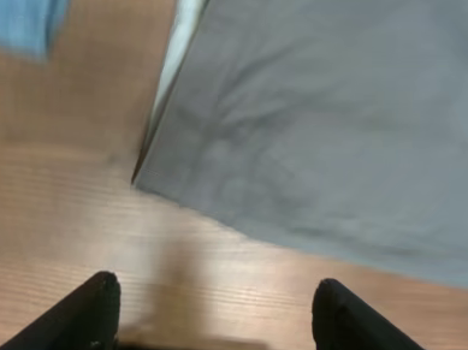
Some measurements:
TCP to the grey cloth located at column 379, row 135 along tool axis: 0.279 m
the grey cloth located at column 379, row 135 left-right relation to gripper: right
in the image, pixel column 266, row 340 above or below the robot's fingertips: below
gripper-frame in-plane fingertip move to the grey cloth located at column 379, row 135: right: 0.156 m, down: 0.078 m
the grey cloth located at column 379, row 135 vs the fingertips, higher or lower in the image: higher
